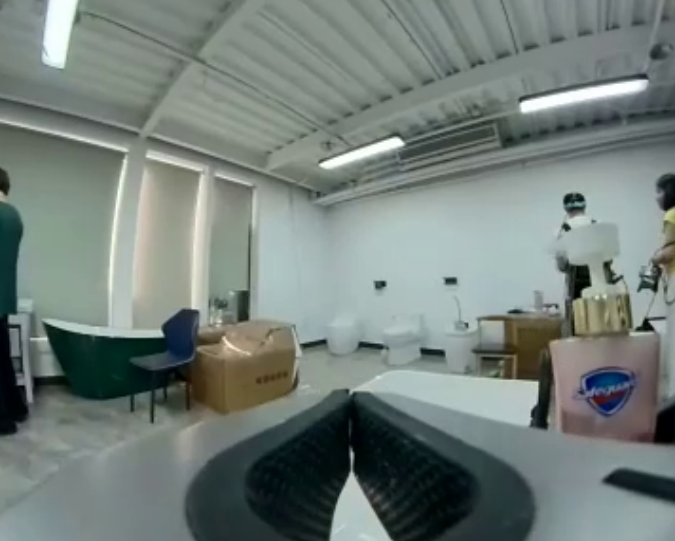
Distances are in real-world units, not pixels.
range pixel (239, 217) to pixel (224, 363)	2.64 m
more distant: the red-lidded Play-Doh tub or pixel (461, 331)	Not in frame
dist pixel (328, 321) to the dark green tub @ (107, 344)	3.70 m
